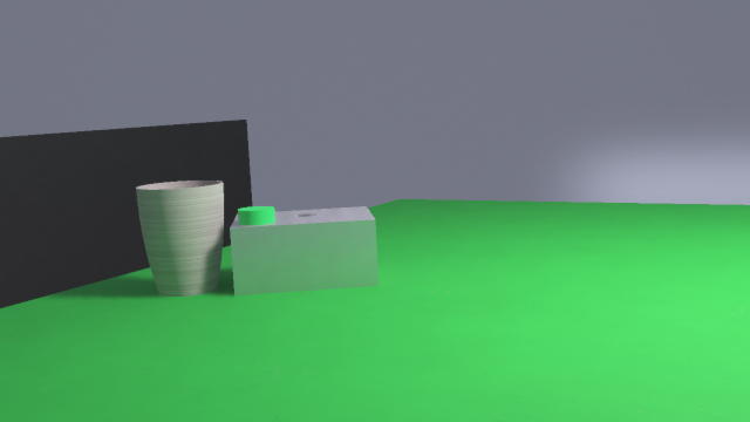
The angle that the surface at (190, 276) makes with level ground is 79°.
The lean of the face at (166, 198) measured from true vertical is 1°.
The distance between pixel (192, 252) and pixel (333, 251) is 0.122 metres.
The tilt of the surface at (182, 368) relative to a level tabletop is 0°.
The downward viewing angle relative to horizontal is 8°.
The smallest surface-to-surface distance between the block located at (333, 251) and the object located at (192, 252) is 0.008 metres.
